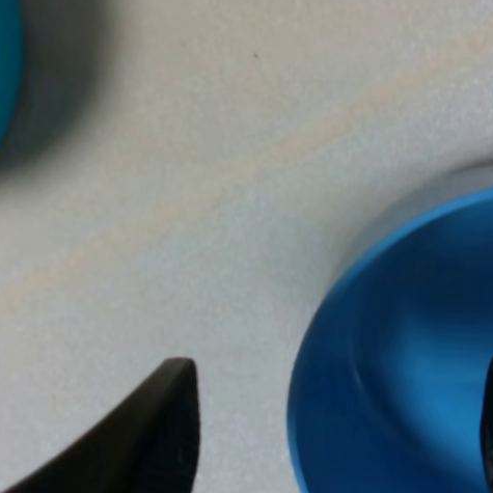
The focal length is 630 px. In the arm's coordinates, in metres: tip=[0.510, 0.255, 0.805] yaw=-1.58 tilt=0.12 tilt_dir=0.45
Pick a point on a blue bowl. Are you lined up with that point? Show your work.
Blue bowl: at (469, 338)
Spot straight below the gripper: (341, 290)
Gap right in the image ≈ 0.038 m
Gap up in the image ≈ -0.017 m
Image right, in the arm's axes = (cos(yaw), sin(yaw)) = (cos(-1.58), sin(-1.58)) = (-0.009, -1.000)
Image up, in the arm's axes = (-sin(yaw), cos(yaw)) = (1.000, -0.009)
Move = gap right * image right + gap up * image up = 0.038 * (-0.009, -1.000) + (-0.017) * (1.000, -0.009) = (-0.017, -0.038) m
Target = tip + move = (0.510, 0.255) + (-0.017, -0.038) = (0.493, 0.217) m
Length of the move = sqrt((-0.017)^2 + (-0.038)^2) = 0.042 m
Lined up (within 0.02 m)? 0.042 >= 0.02, so no
